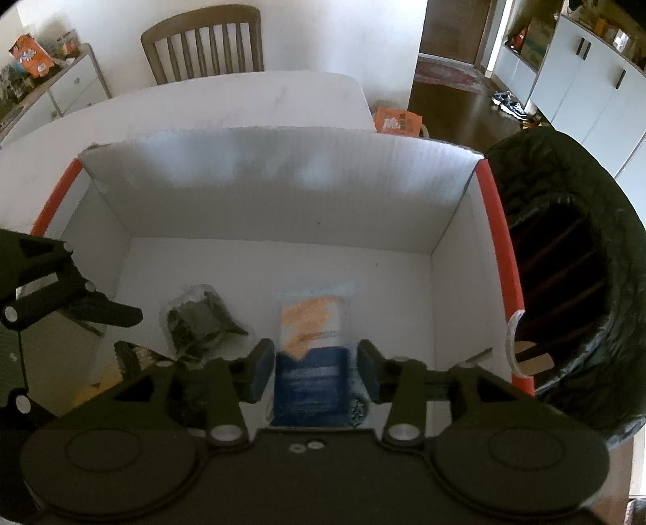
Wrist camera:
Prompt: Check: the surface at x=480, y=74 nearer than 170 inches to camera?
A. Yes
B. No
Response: A

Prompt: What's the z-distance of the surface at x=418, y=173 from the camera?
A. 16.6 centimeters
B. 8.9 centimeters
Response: A

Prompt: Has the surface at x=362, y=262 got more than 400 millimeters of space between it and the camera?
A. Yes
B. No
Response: B

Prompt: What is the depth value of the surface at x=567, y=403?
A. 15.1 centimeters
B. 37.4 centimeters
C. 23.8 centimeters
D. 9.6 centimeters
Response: C

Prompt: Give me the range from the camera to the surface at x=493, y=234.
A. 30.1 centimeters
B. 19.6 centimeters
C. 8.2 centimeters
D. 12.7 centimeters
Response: D

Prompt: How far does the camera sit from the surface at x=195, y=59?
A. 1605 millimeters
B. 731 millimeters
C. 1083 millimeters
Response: B

